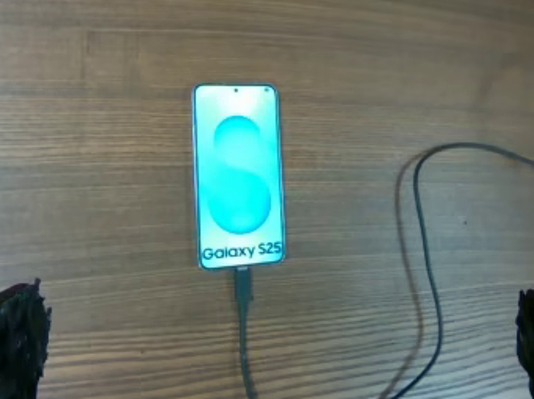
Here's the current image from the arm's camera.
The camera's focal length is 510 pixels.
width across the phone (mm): 70
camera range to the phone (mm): 413
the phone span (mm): 144
